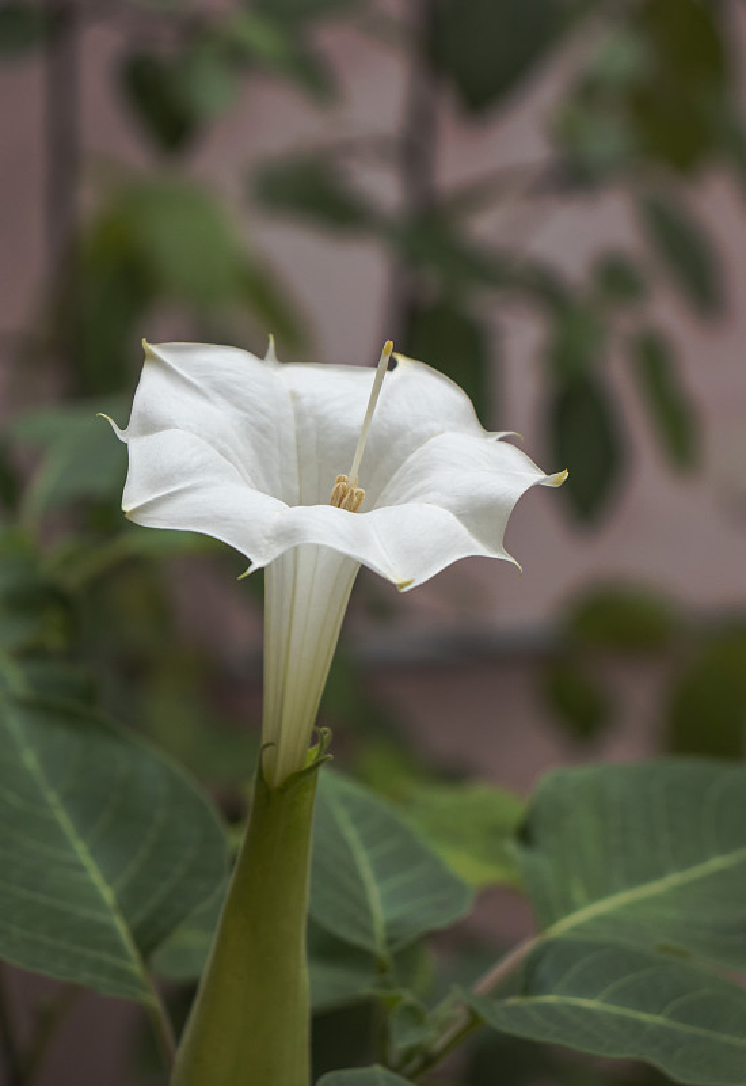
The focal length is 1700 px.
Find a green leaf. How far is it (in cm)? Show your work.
Pixel: (376, 873)
Edges: (319, 782), (422, 934)
Apparent size = sqrt((422 - 319)**2 + (934 - 782)**2) = 184 px
Actual size ~ 4.6 cm
Distance = focal length * actual size / apparent size = 1700 * 4.6 / 184 = 42.5 cm
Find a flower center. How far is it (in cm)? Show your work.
Pixel: (350, 481)
Edges: (343, 508), (389, 340)
Apparent size = sqrt((389 - 343)**2 + (508 - 340)**2) = 174 px
Actual size ~ 4.0 cm
Distance = focal length * actual size / apparent size = 1700 * 4.0 / 174 = 39.1 cm
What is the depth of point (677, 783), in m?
0.46
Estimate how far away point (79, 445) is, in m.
0.55
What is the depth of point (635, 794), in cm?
45.3
